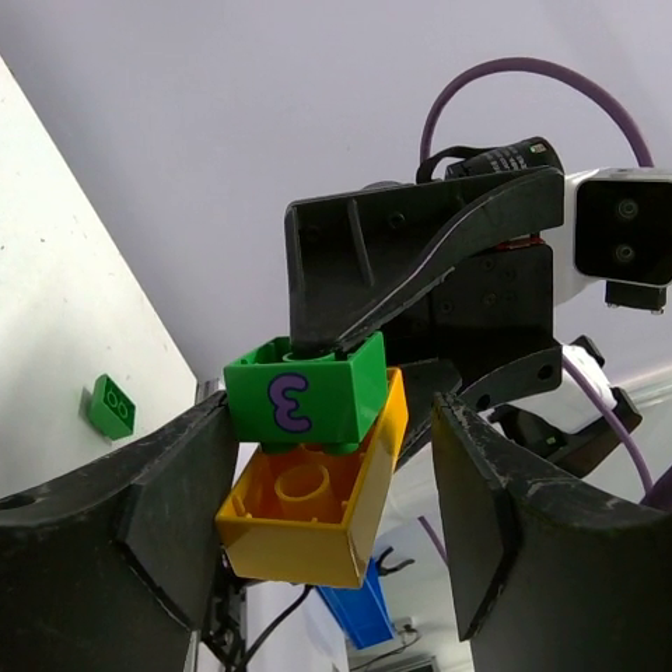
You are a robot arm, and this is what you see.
Query: Relative to my fingertips, how far to the side is the green brick seen at x=109, y=412, in centimetres? Use a full sentence.
Result: The left-right offset of the green brick seen at x=109, y=412 with respect to the end effector is 19.2 cm to the left.
Query: find the forward offset of the green brick seen at x=109, y=412 from the fingertips along the tool axis
Use centimetres. Use a full sentence.
Result: Ignoring sideways offset, the green brick seen at x=109, y=412 is ahead of the fingertips along the gripper's pointing direction by 15.2 cm.
Query: By how much, and which way, is the yellow lego seen at x=297, y=521 off to the side of the gripper, in centimetres? Use a full sentence.
Result: The left-right offset of the yellow lego seen at x=297, y=521 with respect to the end effector is 0.6 cm to the left.
Query: fingers to the green lego seen at x=325, y=399 how far
Use centimetres. Use a full sentence.
Result: The distance from the fingertips to the green lego seen at x=325, y=399 is 2.5 cm.
